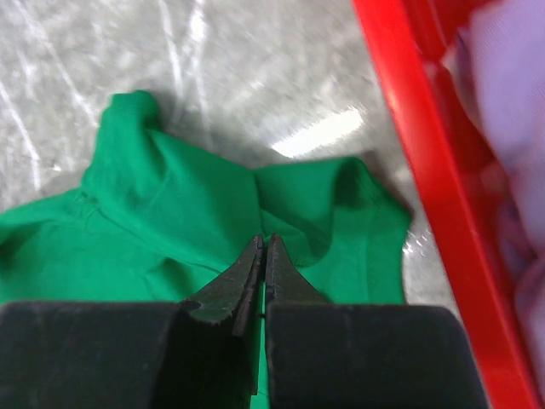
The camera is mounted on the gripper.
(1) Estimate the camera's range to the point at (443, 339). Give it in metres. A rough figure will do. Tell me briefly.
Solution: Relative to the camera, the point at (443, 339) sits at a depth of 0.03 metres.
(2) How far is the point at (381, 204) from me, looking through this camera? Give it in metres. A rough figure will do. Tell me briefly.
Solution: From where the picture was taken, the point at (381, 204) is about 0.19 metres away.
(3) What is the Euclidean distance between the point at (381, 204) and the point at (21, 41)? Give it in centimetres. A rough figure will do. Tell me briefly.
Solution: The distance from the point at (381, 204) to the point at (21, 41) is 37 centimetres.
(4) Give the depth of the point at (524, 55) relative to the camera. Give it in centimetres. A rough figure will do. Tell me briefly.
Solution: The camera is separated from the point at (524, 55) by 11 centimetres.
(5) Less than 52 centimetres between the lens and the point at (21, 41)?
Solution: Yes.
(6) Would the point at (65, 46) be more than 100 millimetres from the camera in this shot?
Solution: Yes.
